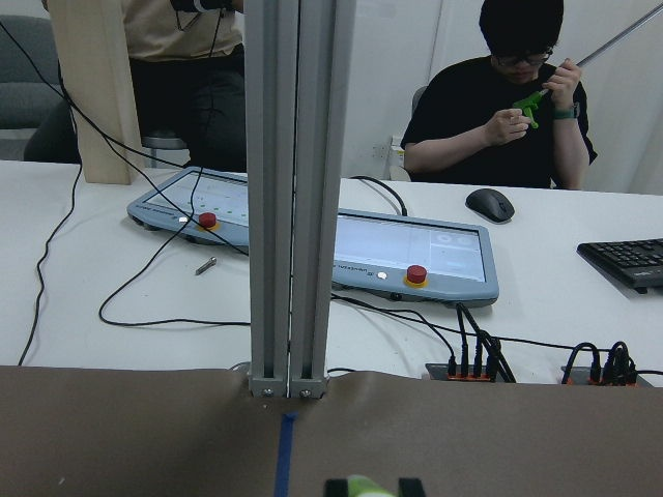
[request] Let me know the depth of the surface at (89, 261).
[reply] roughly 76.6 cm
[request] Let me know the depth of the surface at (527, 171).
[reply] roughly 139.9 cm
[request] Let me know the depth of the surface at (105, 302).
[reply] roughly 68.4 cm
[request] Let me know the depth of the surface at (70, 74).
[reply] roughly 87.9 cm
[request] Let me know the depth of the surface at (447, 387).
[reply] roughly 45.2 cm
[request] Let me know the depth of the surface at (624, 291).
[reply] roughly 79.5 cm
